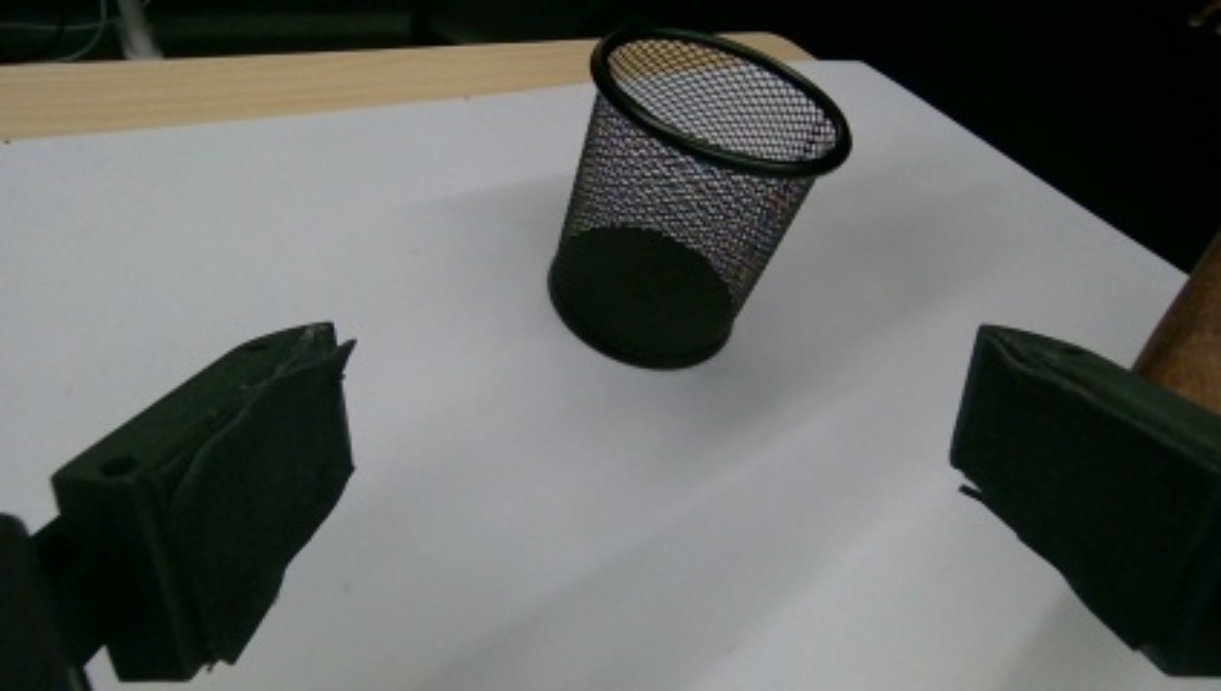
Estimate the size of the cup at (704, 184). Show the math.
True size ≈ 12.5 cm
Edges: (670, 366), (732, 44)
Size in the image = √((732 − 670)² + (366 − 44)²) = 328 px
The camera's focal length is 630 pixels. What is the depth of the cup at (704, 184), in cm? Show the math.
Distance = focal length × true size / size in the image = 630 × 12.5 / 328 = 24.0 cm
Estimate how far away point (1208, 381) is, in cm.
12.4
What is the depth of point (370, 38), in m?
1.638
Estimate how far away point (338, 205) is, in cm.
26.8
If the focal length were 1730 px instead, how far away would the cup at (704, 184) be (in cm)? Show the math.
Distance = focal length × true size / size in the image = 1730 × 12.5 / 328 = 65.9 cm
